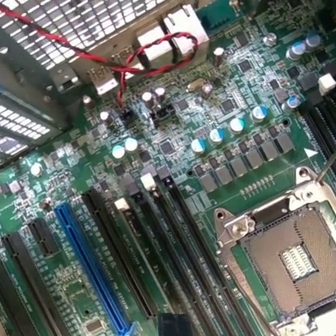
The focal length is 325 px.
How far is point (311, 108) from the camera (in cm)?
19.4
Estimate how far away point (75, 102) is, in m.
0.21
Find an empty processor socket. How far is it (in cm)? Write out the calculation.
Pixel: (304, 271)
Edge pixels: (276, 220), (321, 305)
Apparent size = √((321 - 276)² + (305 - 220)²) = 96 px
True size ≈ 5.9 cm
Distance = focal length · true size / apparent size = 325 · 5.9 / 96 = 20.0 cm
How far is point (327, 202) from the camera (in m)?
0.20
